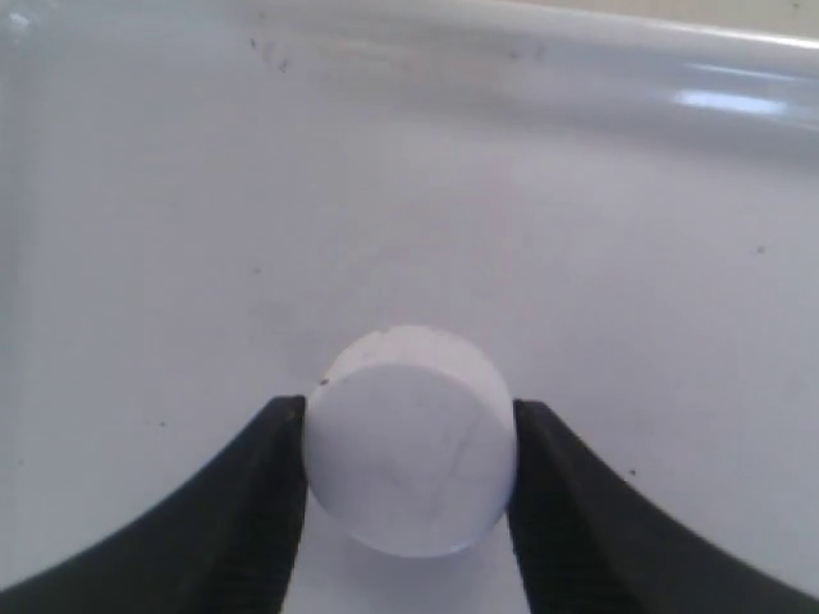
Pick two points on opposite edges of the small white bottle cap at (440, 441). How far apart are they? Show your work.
Actual size ≈ 3.6 cm
Endpoints: (303, 441), (516, 441)
Size in the image = 516 − 303 = 213 px
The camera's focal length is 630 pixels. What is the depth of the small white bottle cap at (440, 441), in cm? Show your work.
Distance from the camera = focal length × actual size ÷ size in the image = 630 × 3.6 ÷ 213 = 10.6 cm
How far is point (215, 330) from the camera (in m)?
0.146
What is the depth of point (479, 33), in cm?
12.6
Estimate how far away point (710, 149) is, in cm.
12.4
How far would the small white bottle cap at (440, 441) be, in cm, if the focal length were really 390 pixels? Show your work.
Distance from the camera = focal length × actual size ÷ size in the image = 390 × 3.6 ÷ 213 = 6.6 cm
